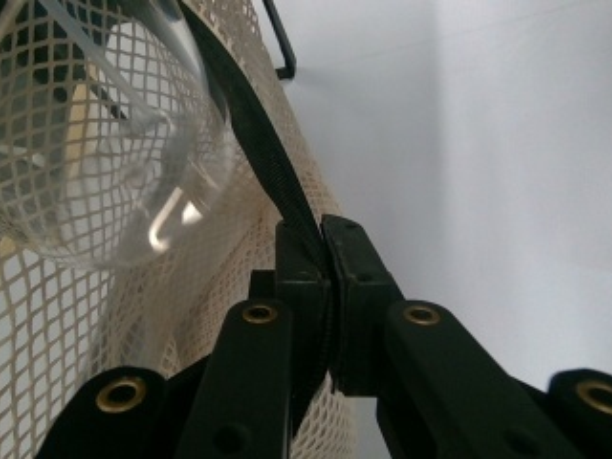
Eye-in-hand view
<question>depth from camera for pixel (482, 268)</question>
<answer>It's roughly 22.8 centimetres from the lens.</answer>
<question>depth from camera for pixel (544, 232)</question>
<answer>It's roughly 22.8 centimetres from the lens.</answer>
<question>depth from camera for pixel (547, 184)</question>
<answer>It's roughly 23.9 centimetres from the lens.</answer>
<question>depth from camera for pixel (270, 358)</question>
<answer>It's roughly 6.4 centimetres from the lens.</answer>
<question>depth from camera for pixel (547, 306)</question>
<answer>It's roughly 20.9 centimetres from the lens.</answer>
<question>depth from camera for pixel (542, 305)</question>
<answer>It's roughly 21.1 centimetres from the lens.</answer>
